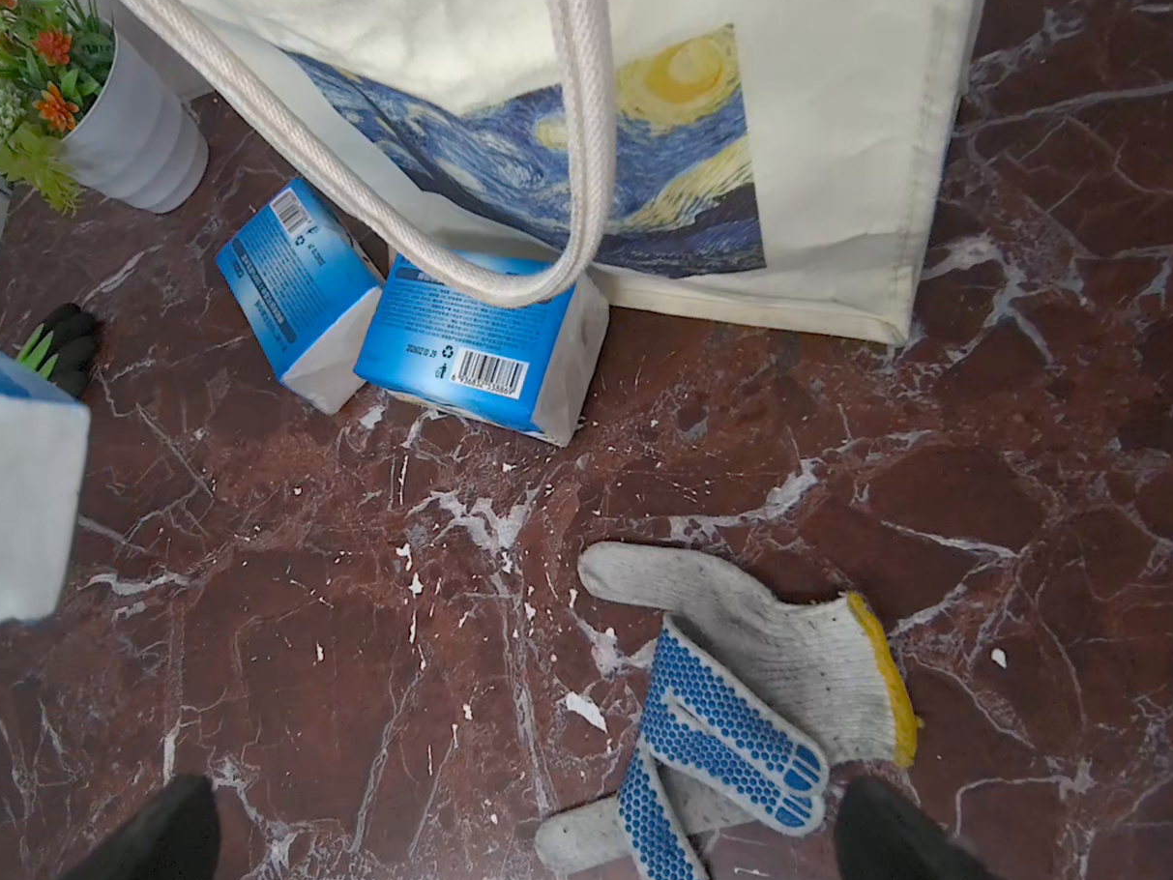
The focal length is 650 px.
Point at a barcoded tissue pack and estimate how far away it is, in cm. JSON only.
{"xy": [494, 365], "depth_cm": 36.8}
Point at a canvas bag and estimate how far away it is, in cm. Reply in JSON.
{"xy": [533, 43], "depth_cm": 20.7}
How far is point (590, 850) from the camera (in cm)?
34.3
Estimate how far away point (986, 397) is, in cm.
33.5
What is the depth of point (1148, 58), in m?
0.348
